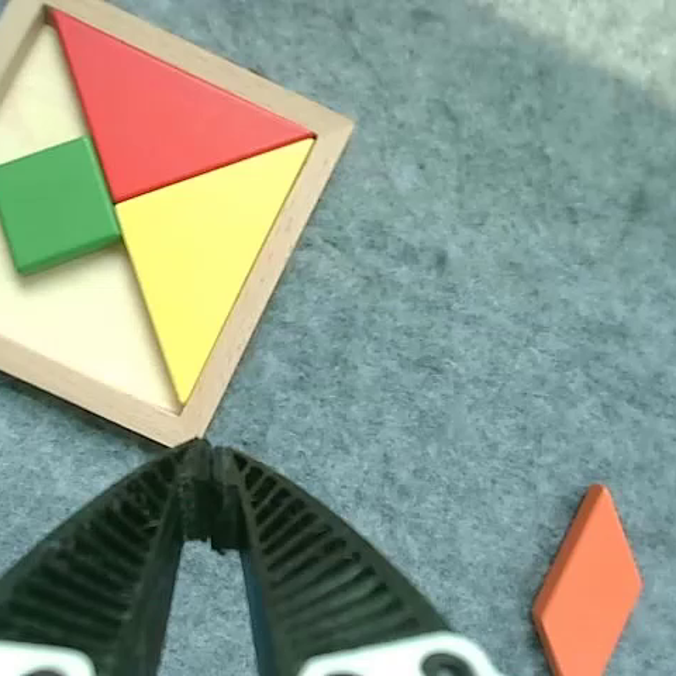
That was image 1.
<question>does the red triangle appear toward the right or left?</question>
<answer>left</answer>
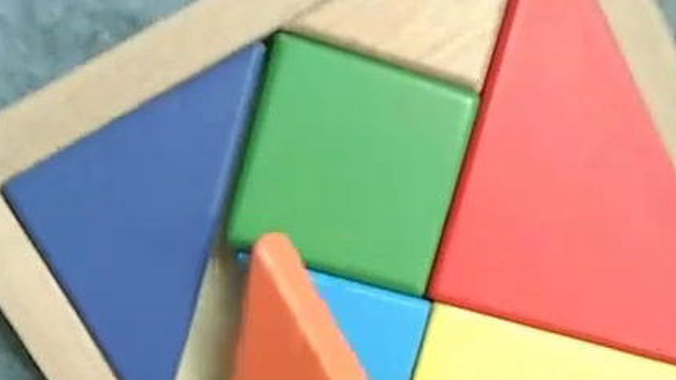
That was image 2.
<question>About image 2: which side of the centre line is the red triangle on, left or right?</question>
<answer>right</answer>
